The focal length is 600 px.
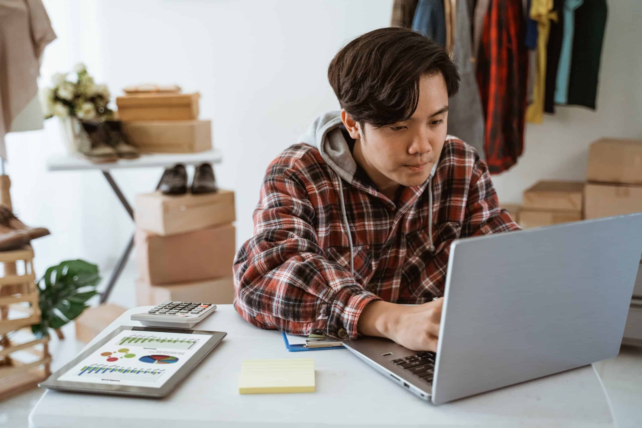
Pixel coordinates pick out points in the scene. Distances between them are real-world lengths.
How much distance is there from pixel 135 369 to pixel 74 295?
1.47 m

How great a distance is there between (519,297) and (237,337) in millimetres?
458

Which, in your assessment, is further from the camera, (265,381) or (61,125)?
(61,125)

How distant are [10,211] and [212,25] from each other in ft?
6.18

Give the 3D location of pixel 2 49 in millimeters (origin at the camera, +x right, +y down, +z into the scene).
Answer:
(-1142, -593, 2148)

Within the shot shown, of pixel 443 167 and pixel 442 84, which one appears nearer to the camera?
pixel 442 84

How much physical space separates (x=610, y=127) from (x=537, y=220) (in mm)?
667

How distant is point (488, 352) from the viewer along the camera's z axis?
697mm

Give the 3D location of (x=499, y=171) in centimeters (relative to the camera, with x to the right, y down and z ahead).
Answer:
(75, -18, 251)

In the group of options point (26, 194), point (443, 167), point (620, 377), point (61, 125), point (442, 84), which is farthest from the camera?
point (26, 194)

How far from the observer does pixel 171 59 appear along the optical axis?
3.54 meters

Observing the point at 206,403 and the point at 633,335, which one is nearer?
the point at 206,403

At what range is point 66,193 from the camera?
3316 millimetres

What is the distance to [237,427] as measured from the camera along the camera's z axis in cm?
68

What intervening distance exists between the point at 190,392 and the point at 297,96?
287 centimetres

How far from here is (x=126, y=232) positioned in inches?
146

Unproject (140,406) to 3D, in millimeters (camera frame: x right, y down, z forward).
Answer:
(-218, 232, 721)

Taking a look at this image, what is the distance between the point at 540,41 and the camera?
8.59 feet

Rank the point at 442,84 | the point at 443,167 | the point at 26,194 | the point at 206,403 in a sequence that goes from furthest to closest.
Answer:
the point at 26,194, the point at 443,167, the point at 442,84, the point at 206,403

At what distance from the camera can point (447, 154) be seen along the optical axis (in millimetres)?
1286

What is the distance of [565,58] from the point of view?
2.61 meters

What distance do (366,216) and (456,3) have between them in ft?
4.99

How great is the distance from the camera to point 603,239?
0.71m
